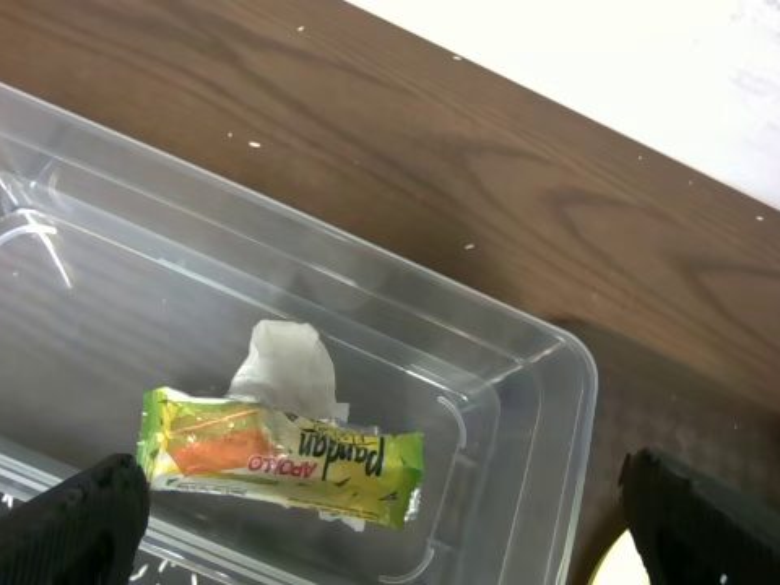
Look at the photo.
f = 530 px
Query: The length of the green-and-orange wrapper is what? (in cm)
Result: about 13.1cm
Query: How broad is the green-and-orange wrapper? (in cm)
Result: about 3.9cm
